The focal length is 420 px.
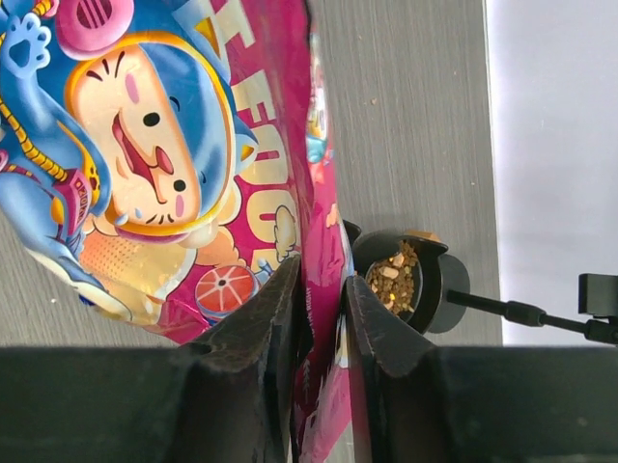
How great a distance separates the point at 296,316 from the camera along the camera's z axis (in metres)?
0.119

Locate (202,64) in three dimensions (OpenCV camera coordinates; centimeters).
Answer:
(-4.0, -6.3, 16.0)

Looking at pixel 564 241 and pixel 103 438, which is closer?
pixel 103 438

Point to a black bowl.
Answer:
(443,289)

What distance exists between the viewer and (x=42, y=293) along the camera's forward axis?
1.084 ft

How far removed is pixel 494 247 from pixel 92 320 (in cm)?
55.4

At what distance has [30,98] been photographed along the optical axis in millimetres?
184

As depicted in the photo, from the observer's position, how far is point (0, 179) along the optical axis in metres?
0.198

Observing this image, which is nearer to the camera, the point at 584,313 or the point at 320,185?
the point at 320,185

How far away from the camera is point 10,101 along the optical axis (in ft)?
0.616

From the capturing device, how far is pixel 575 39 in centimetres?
50.9

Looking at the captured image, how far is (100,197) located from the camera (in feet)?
0.612

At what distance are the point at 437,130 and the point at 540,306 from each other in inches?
12.65

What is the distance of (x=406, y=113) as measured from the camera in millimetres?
514

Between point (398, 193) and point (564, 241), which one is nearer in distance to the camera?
point (398, 193)

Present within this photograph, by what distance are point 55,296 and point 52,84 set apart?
0.212 metres

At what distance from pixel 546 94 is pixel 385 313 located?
1.923ft

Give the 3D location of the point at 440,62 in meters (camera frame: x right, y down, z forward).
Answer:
(0.174, -0.224, 0.540)
